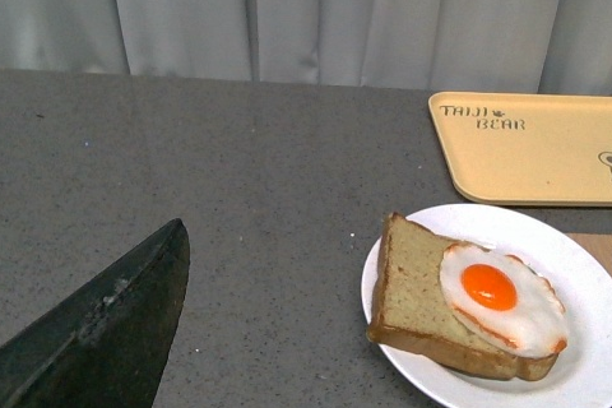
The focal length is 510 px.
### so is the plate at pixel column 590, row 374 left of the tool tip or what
no

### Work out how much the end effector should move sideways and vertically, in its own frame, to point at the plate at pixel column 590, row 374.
The sideways and vertical offset from the gripper's axis to the plate at pixel column 590, row 374 is 155 mm to the right and 244 mm down.

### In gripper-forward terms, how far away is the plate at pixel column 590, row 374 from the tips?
Depth-wise, along the approach, the plate at pixel column 590, row 374 lies in front of the fingers by 143 mm.

